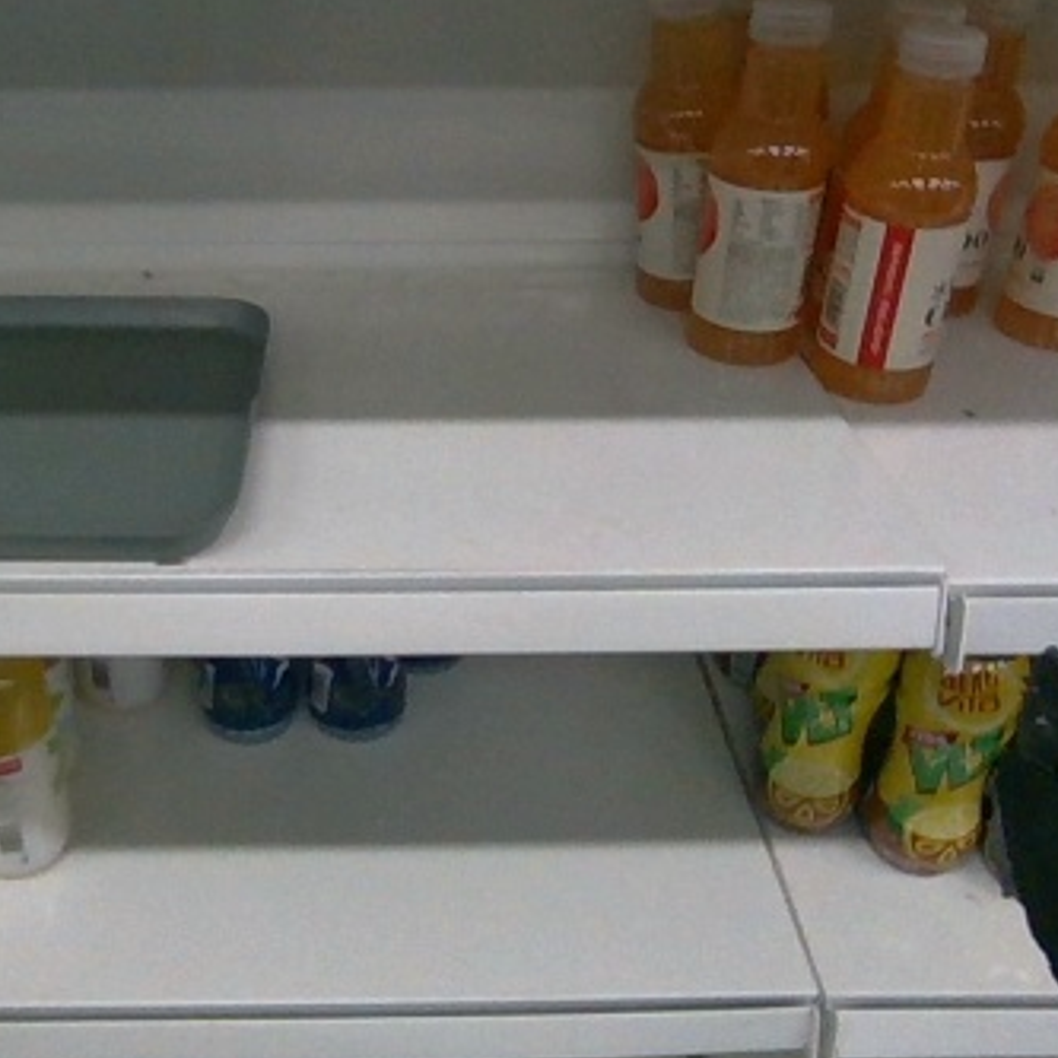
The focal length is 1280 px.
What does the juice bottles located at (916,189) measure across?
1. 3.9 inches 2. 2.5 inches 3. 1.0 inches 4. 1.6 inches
2.
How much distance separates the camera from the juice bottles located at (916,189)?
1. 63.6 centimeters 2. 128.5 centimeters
1.
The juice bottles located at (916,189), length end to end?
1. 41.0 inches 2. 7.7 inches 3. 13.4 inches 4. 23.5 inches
2.
